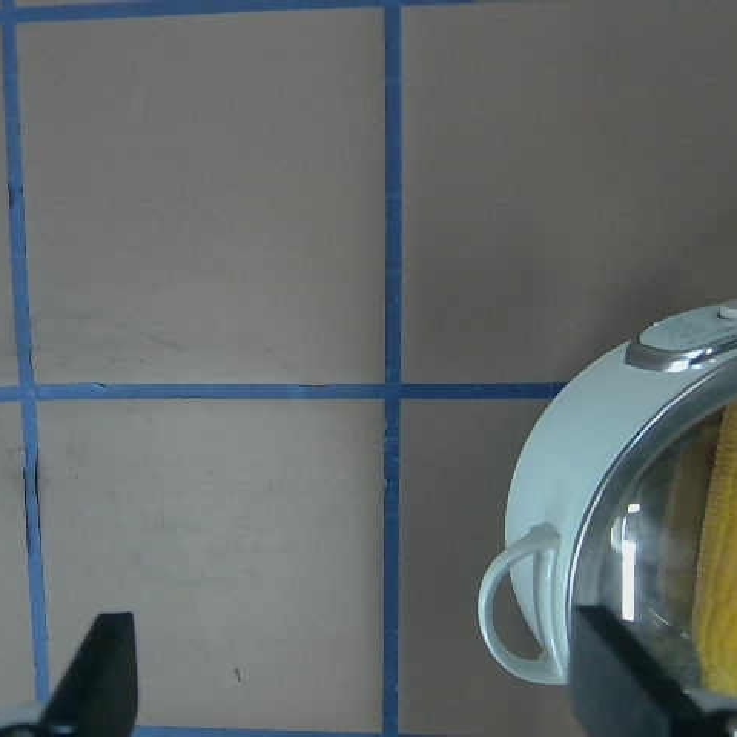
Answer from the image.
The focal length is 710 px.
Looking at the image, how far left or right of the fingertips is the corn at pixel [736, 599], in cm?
21.5 cm to the right
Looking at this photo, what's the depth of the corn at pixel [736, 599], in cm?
36.1 cm
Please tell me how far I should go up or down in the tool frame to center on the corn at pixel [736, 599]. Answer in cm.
8.0 cm down
